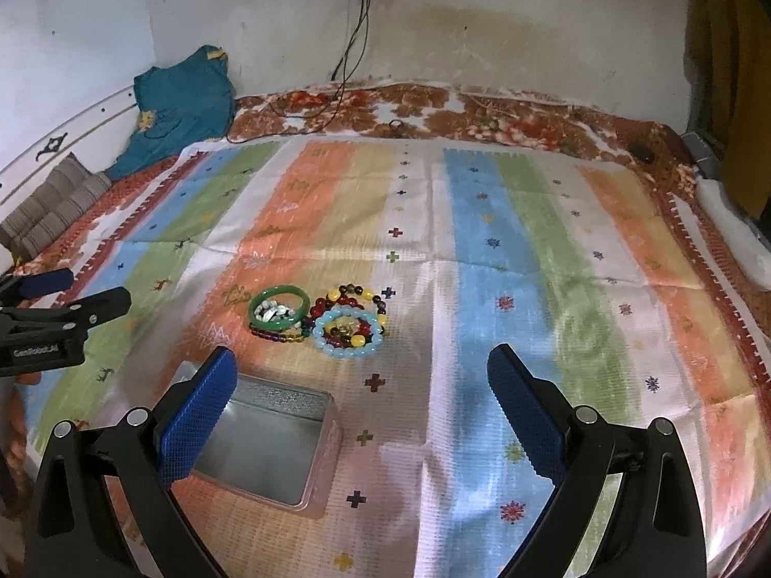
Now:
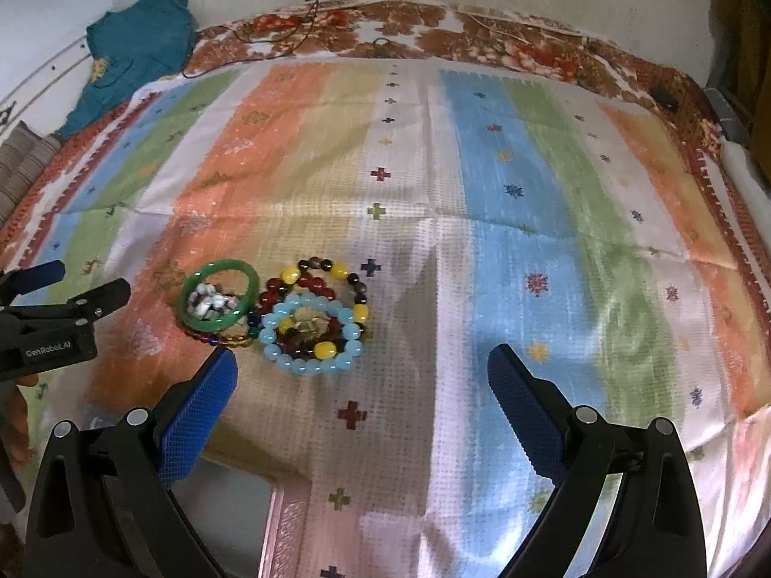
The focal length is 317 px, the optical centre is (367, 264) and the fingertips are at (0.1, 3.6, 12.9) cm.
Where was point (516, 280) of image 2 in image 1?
[489, 301]
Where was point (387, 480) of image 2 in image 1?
[398, 421]
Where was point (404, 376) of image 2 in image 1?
[410, 358]
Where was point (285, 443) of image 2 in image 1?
[326, 402]
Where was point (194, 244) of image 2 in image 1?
[256, 275]
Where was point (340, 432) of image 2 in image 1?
[365, 394]
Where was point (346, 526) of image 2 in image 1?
[368, 454]
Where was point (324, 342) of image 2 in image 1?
[357, 335]
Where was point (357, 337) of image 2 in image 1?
[380, 332]
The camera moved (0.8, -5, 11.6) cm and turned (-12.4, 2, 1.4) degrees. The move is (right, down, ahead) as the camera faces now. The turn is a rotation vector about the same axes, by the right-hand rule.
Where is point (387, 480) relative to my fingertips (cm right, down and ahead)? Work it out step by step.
Same point in image 1: (398, 421)
Lens distortion: too large to triangulate
Estimated depth ≈ 15.8 cm
Right of the camera ≈ 1.2 cm
Down from the camera ≈ 13.0 cm
From the fingertips = (right, down, depth) − fingertips = (1.2, 13.0, 15.8) − (0.1, 3.6, 12.9) = (1.1, 9.4, 2.9) cm
Between the fingers? no
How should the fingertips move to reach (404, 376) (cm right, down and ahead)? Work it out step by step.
Same point in image 1: (410, 358)
Lens distortion: small
Without the rotation = (410, 358) rotated by (12.4, -2, -1.4) degrees = (399, 286)
Shift in y = 286 − 376 = -90 px
Pixels from centre = 286 − 264 = 22 px
Depth = (focal length × move down − pixels from centre × move ahead) ÷ shift = (317 × (-5) − 22 × 11.6) ÷ (-90) = (-1585 − 255.2) ÷ (-90) = -1840.2 ÷ (-90) = 20.4 cm
Right of the camera ≈ 2.5 cm
Down from the camera ≈ 7.6 cm
From the fingertips = (right, down, depth) − fingertips = (2.5, 7.6, 20.4) − (0.1, 3.6, 12.9) = (2.4, 4.0, 7.5) cm
Between the fingers? no
